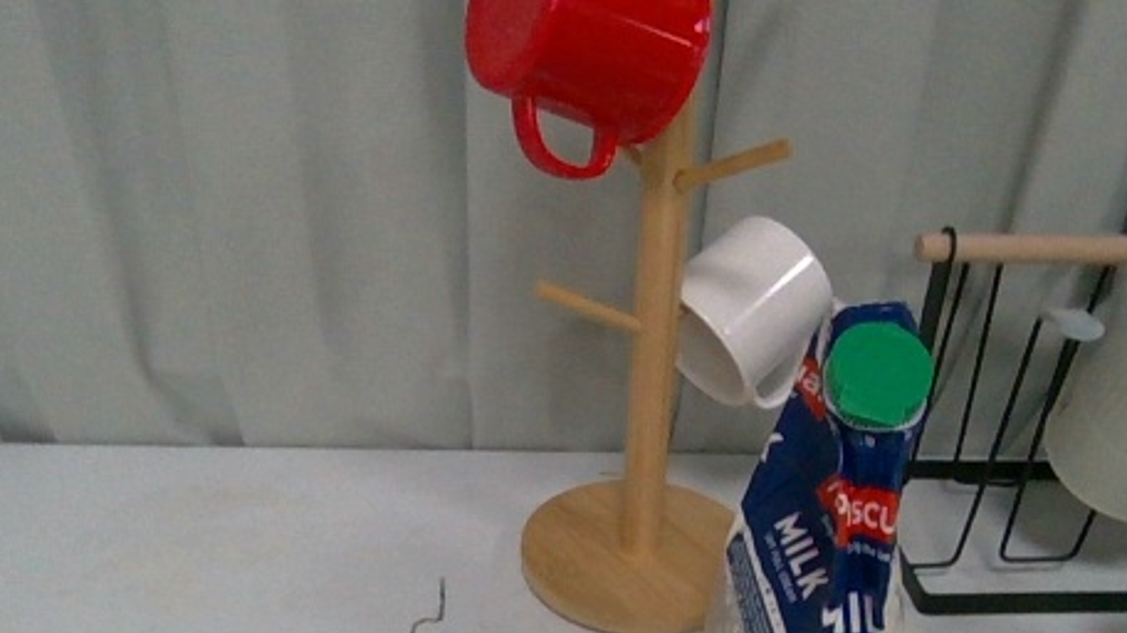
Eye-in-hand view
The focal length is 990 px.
<question>Is the green cap at (878,362)'s width under 1 centimeter?</question>
<answer>No</answer>
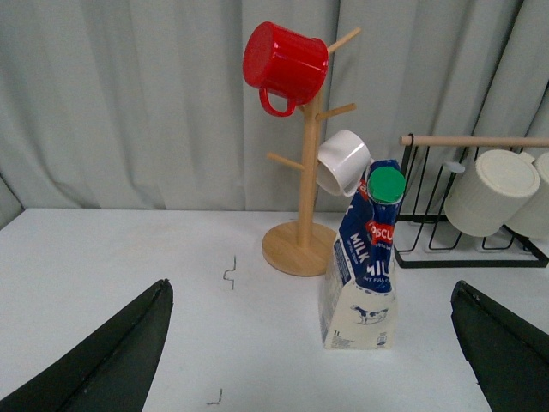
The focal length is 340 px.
<question>Is the cup at (285,63)'s width under 5 centimeters?</question>
<answer>No</answer>
